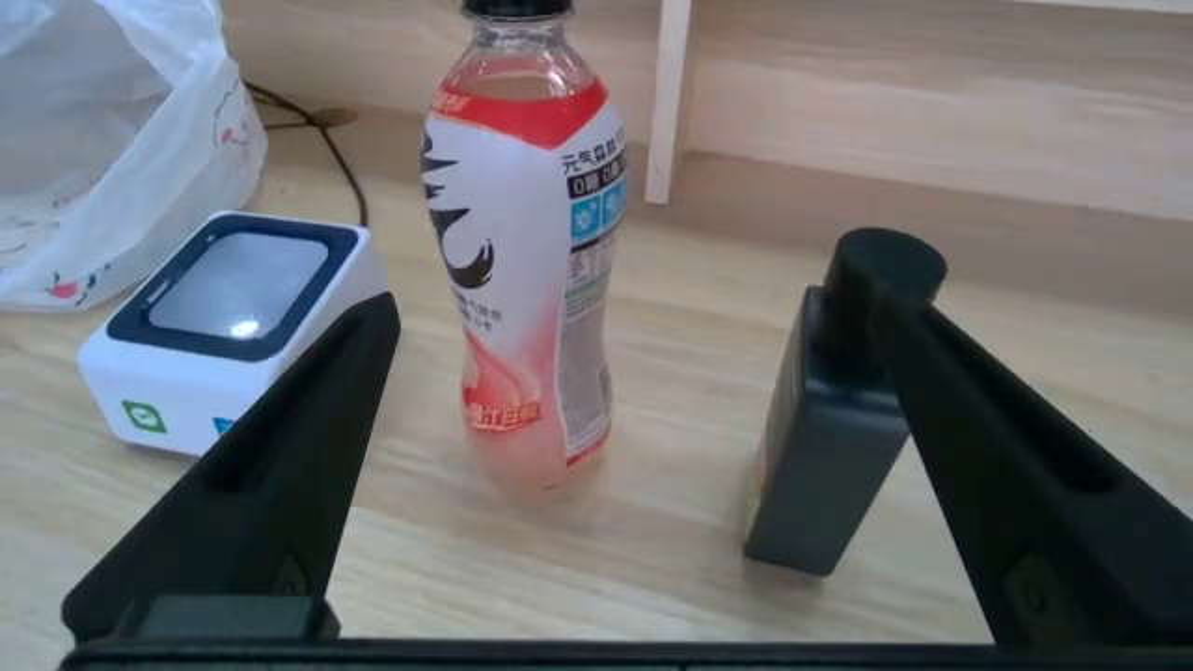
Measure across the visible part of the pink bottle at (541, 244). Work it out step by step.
Physical size: about 5.6 cm
Endpoints: (438, 244), (614, 244)
Size in the image = 614 - 438 = 176 px
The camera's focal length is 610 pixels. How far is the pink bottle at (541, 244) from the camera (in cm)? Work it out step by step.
Depth = focal length * physical size / size in the image = 610 * 5.6 / 176 = 19.4 cm
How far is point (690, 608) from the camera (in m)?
0.256
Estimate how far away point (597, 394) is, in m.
0.251
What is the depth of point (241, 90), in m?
0.404
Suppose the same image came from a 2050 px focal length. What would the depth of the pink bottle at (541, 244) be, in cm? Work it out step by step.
Depth = focal length * physical size / size in the image = 2050 * 5.6 / 176 = 65.2 cm
